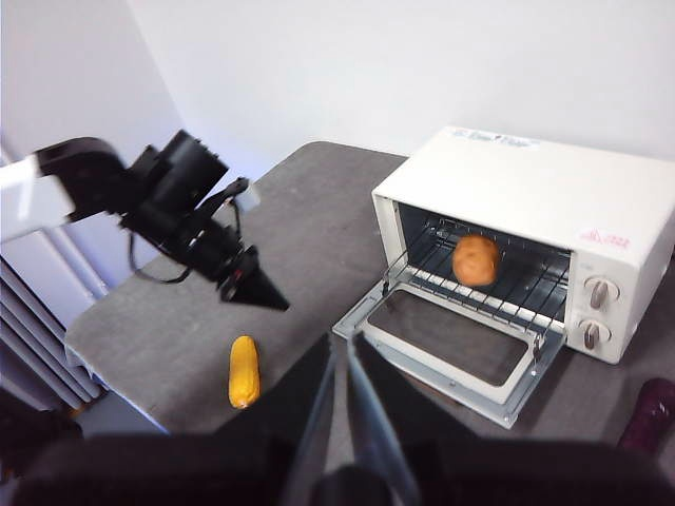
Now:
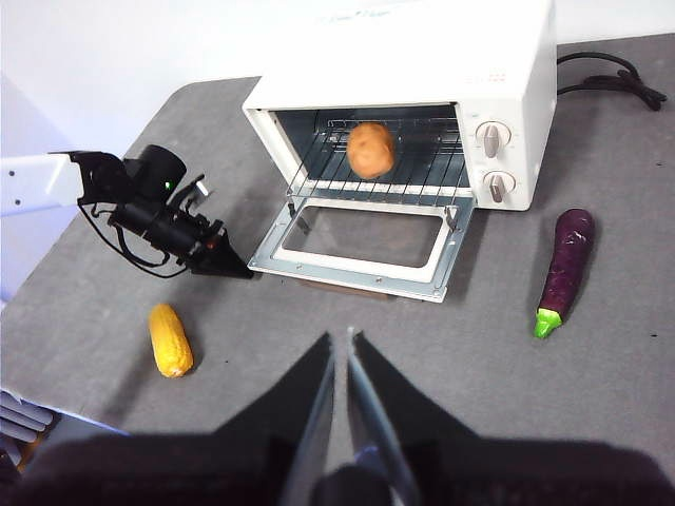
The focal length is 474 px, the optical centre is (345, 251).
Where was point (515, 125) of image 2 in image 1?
[625, 288]
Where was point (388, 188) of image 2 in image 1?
[484, 298]
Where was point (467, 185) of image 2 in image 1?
[562, 320]
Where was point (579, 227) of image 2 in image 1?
[665, 399]
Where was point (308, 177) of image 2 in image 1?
[409, 263]
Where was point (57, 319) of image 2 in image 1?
[151, 318]
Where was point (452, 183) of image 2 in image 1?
[549, 314]
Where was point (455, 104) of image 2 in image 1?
[571, 252]
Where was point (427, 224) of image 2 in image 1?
[511, 344]
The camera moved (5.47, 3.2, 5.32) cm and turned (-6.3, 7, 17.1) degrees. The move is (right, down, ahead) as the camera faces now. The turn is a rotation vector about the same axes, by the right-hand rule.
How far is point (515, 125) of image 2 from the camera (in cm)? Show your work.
In image 1: (625, 288)
Lens distortion: small
Without the rotation = (625, 288) rotated by (6.3, -7, -17.1) degrees = (545, 165)
Disparity in y = 165 - 125 = 40 px
Pixels from centre = 165 - 251 = -86 px
Depth = (focal length · move down - pixels from centre · move ahead) / disparity = (474 · 3.2 - (-86) · 5.32) / 40 = (1516.8 - (-457.52)) / 40 = 1974.32 / 40 = 49.4 cm
